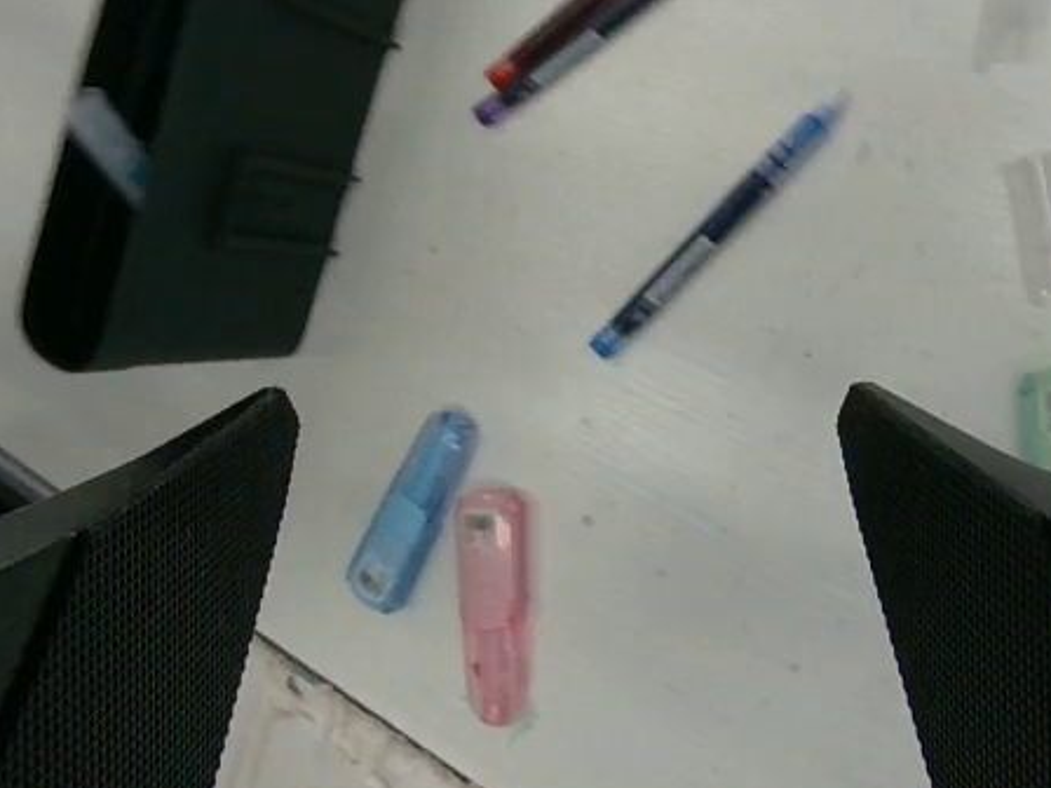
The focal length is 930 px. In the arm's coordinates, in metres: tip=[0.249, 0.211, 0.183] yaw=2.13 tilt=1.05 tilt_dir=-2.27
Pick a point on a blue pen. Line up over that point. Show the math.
Blue pen: at (805, 137)
Spot straight below the gripper: (823, 373)
Error right in the image ≈ -0.002 m
Error up in the image ≈ 0.077 m
Image right, in the arm's axes = (cos(yaw), sin(yaw)) = (cos(2.13), sin(2.13)) = (-0.531, 0.848)
Image up, in the arm's axes = (-sin(yaw), cos(yaw)) = (-0.848, -0.531)
Move = error right × image right + error up × image up = -0.002 × (-0.531, 0.848) + 0.077 × (-0.848, -0.531) = (-0.064, -0.043) m
New position = tip + move = (0.249, 0.211) + (-0.064, -0.043) = (0.185, 0.168) m
Length of the move = √((-0.064)² + (-0.043)²) = 0.077 m
Lined up before the move (within 0.02 m)? 0.077 ≥ 0.02, so no
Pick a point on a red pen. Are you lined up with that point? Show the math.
Red pen: at (554, 31)
Spot straight below the gripper: (823, 373)
Error right in the image ≈ -0.095 m
Error up in the image ≈ 0.128 m
Image right, in the arm's axes = (cos(yaw), sin(yaw)) = (cos(2.13), sin(2.13)) = (-0.531, 0.848)
Image up, in the arm's axes = (-sin(yaw), cos(yaw)) = (-0.848, -0.531)
Move = error right × image right + error up × image up = -0.095 × (-0.531, 0.848) + 0.128 × (-0.848, -0.531) = (-0.058, -0.149) m
New position = tip + move = (0.249, 0.211) + (-0.058, -0.149) = (0.191, 0.062) m
Length of the move = √((-0.058)² + (-0.149)²) = 0.160 m
Lined up (within 0.02 m)? 0.160 ≥ 0.02, so no
